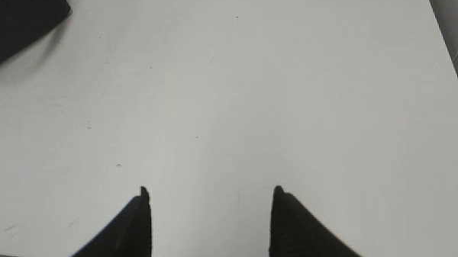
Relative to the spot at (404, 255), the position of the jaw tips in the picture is higher.
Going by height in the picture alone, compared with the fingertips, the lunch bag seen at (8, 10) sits higher.
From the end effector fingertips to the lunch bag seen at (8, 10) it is 39 cm.
